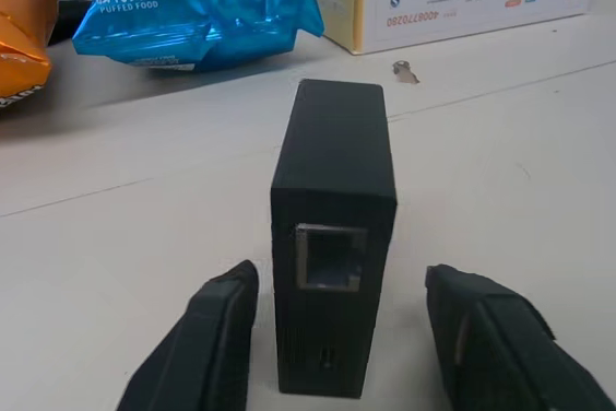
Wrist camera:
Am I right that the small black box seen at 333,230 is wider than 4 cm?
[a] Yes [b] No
b

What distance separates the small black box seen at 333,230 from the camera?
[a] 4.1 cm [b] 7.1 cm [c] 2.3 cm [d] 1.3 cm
b

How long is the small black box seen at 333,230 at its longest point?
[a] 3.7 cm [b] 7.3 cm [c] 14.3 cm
b

